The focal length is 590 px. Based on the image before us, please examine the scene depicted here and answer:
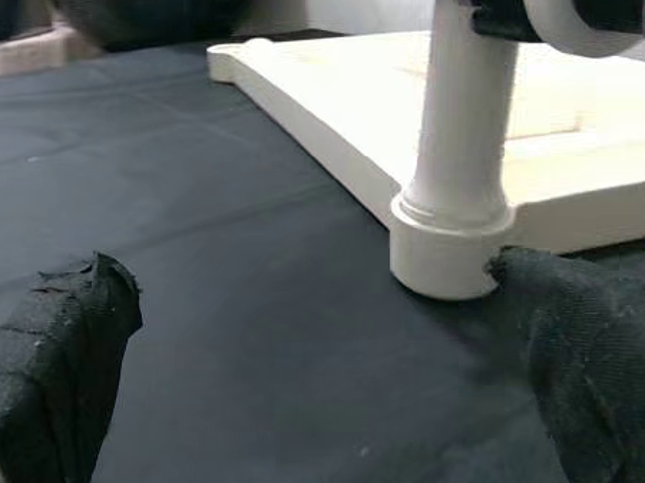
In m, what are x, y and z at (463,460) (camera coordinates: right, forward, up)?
(0.047, 0.204, -0.074)

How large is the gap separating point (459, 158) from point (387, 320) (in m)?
0.079

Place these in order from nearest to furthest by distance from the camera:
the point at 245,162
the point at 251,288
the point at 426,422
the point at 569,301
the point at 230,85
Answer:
the point at 569,301 → the point at 426,422 → the point at 251,288 → the point at 245,162 → the point at 230,85

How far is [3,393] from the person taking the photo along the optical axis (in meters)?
0.063

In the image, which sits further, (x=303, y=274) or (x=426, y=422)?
(x=303, y=274)

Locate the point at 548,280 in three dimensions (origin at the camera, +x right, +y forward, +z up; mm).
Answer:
(35, 94, -6)

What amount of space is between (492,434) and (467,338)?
2.12 inches

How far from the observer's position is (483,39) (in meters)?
0.225

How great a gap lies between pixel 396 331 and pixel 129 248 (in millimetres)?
162

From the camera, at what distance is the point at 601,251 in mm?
309

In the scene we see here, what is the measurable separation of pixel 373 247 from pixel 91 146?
28.7 cm

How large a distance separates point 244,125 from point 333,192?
0.179 metres

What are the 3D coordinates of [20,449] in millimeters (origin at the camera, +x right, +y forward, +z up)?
(-33, 63, -23)

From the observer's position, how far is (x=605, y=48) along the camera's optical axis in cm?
20.1

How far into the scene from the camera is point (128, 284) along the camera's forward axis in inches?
3.78

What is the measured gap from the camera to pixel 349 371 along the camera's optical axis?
242 mm

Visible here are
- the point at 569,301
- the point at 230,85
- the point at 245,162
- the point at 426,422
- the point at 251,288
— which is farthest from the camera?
the point at 230,85

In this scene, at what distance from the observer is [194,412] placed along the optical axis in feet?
0.723

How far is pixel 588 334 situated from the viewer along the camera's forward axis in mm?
83

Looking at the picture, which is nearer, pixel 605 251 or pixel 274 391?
pixel 274 391

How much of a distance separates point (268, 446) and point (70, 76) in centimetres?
66.2

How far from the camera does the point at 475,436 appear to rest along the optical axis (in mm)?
214

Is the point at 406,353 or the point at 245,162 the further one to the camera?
the point at 245,162
